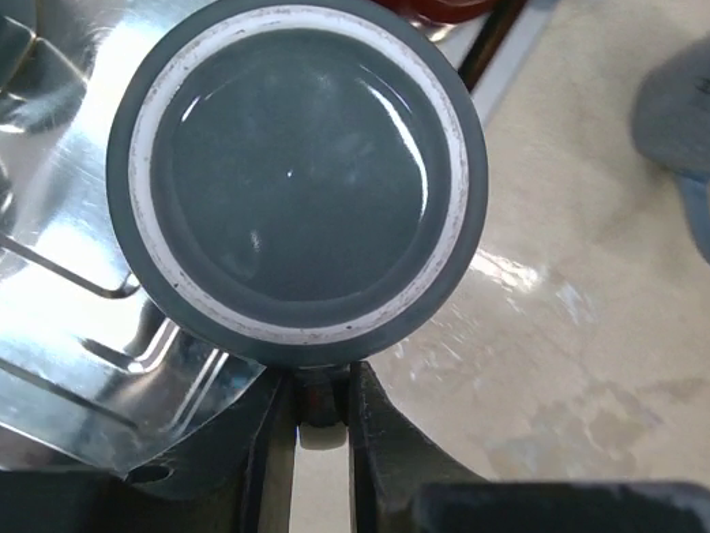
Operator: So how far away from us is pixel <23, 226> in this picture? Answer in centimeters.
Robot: 20.1 cm.
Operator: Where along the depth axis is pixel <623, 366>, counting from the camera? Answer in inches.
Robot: It's 9.9 in away.
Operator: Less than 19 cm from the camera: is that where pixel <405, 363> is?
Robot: No.
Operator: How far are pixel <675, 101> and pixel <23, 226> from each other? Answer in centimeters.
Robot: approx 25.2 cm
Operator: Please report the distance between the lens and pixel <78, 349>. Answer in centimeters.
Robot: Its depth is about 21.0 cm.
